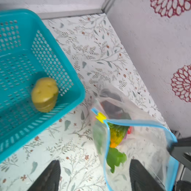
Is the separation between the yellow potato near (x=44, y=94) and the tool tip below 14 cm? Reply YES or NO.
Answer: NO.
